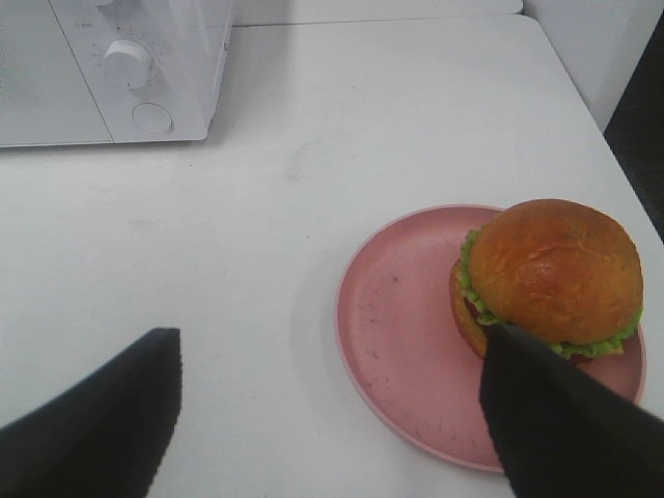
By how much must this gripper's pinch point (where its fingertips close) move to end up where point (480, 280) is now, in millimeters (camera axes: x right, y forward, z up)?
(91, 199, 0)

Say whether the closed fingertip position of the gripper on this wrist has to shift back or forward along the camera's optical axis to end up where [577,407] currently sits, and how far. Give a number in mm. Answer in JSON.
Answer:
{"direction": "back", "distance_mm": 38}

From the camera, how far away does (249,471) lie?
1.080 ft

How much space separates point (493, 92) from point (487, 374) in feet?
1.678

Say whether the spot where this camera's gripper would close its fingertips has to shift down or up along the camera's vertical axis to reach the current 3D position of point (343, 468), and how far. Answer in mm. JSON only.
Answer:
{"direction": "down", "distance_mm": 118}

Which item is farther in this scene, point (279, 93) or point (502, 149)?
point (279, 93)

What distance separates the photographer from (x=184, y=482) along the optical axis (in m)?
0.327

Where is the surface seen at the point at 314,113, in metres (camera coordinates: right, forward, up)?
(-0.019, 0.562, 0.126)

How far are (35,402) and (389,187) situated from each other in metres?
0.329

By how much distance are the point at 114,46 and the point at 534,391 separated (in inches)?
17.16

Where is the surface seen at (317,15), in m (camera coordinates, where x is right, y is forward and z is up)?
(-0.019, 0.694, 0.287)

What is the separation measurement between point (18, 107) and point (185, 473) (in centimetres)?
36.6

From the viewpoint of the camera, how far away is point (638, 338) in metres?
0.343

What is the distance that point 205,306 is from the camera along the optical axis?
1.342ft

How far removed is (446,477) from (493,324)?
0.324 ft

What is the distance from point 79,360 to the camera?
1.261ft

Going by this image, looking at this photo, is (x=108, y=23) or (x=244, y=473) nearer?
(x=244, y=473)

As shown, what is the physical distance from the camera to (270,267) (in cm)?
43.1

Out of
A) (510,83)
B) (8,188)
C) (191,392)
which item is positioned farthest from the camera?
(510,83)

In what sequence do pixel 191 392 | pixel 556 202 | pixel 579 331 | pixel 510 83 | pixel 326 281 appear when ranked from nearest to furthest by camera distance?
pixel 579 331 → pixel 556 202 → pixel 191 392 → pixel 326 281 → pixel 510 83

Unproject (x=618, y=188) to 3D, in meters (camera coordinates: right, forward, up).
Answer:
(0.261, 0.476, 0.038)

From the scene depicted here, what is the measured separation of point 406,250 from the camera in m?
0.422

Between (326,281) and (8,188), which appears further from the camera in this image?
(8,188)

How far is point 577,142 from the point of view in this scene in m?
0.518

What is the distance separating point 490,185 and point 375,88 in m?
0.185

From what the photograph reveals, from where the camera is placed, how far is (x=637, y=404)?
0.325 m

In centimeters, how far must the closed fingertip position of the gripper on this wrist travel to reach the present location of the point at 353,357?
24.8
